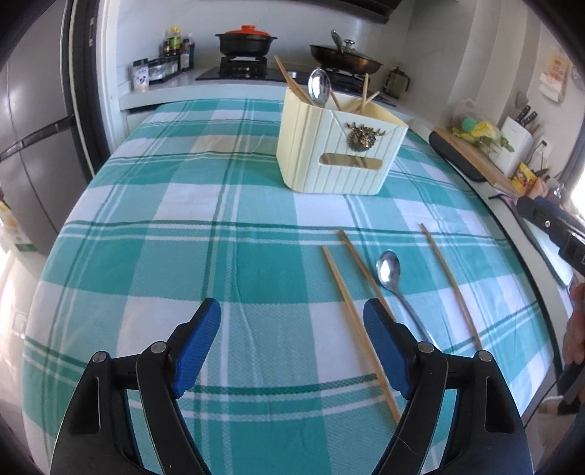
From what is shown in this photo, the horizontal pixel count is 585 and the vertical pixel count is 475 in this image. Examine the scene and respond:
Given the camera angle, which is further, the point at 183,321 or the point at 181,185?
the point at 181,185

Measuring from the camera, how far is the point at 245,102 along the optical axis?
0.550 meters

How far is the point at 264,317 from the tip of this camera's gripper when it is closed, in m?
0.069

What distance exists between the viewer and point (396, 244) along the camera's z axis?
0.275 metres

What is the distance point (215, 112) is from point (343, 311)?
0.547m

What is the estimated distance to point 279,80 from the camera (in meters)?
0.617

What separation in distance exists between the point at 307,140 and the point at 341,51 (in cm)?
68.9

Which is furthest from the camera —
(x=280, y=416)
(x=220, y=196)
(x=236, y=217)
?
(x=220, y=196)

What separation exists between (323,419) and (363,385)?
1.80 inches

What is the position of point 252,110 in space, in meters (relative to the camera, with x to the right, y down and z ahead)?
(-0.100, -0.349, 0.522)

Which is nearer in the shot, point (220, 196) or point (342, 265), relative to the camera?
point (342, 265)

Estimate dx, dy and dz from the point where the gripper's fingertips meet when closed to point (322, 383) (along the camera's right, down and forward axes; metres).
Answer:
(0.026, 0.080, 0.025)

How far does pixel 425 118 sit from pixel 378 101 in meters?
0.255

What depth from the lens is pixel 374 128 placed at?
24.2 centimetres

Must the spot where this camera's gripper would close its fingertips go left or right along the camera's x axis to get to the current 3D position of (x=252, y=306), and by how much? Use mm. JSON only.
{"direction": "left", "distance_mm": 34}

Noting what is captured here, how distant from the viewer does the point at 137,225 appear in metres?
0.227

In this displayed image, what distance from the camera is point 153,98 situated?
49.0 centimetres

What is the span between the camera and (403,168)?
1.438 ft

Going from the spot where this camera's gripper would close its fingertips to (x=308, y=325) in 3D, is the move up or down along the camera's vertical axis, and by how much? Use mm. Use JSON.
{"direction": "down", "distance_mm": 39}

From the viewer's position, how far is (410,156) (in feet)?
1.653

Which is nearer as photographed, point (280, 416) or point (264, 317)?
point (280, 416)

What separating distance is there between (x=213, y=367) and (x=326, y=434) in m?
0.105

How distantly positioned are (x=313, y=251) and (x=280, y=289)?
6.0 centimetres

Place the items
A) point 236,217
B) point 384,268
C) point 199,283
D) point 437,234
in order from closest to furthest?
1. point 199,283
2. point 384,268
3. point 236,217
4. point 437,234

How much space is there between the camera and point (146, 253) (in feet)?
0.678

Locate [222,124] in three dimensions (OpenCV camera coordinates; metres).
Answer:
(-0.151, -0.262, 0.440)

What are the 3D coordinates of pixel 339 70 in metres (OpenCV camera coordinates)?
(0.202, -0.700, 0.710)
